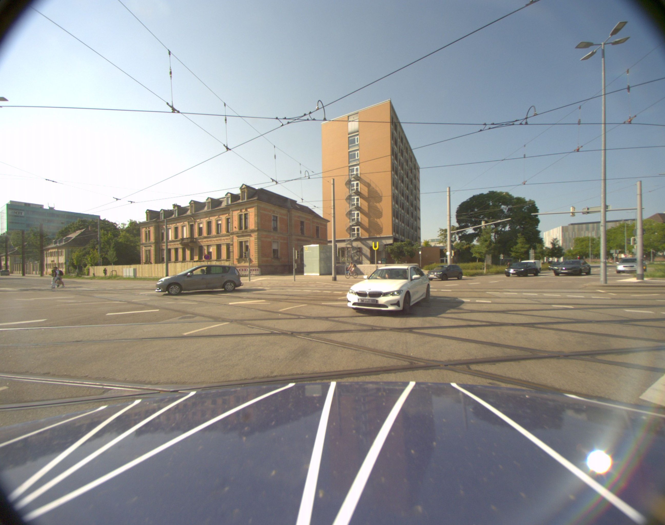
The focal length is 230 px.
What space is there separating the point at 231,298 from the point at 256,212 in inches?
956

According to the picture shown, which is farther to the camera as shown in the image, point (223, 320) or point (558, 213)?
point (558, 213)

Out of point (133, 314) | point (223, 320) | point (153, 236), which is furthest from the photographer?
point (153, 236)

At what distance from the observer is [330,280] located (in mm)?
25238

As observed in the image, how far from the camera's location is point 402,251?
5133cm

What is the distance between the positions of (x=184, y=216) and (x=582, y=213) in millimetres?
54153

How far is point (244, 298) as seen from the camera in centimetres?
1173

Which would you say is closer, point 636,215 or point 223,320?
point 223,320

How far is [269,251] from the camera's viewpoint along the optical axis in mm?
35474

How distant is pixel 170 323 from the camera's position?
691 cm

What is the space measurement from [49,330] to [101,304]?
5.28 m

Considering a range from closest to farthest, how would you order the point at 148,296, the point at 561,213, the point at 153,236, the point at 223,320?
the point at 223,320 → the point at 148,296 → the point at 561,213 → the point at 153,236

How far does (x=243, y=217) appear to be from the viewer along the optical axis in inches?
1380

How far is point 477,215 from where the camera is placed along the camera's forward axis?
62122 millimetres

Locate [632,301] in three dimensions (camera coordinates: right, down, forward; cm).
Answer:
(1056, 129, 826)

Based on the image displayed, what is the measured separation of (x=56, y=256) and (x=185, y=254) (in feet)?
161

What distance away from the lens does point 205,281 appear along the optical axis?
512 inches

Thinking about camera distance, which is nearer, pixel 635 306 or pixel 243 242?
pixel 635 306

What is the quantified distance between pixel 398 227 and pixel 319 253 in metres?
33.2

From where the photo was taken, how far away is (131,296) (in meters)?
13.3

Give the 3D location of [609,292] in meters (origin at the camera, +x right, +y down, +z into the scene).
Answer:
(12.84, 1.28, 10.88)

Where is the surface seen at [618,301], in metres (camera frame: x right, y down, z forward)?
(10.15, 1.30, 8.33)

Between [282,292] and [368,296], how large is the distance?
7.47 meters
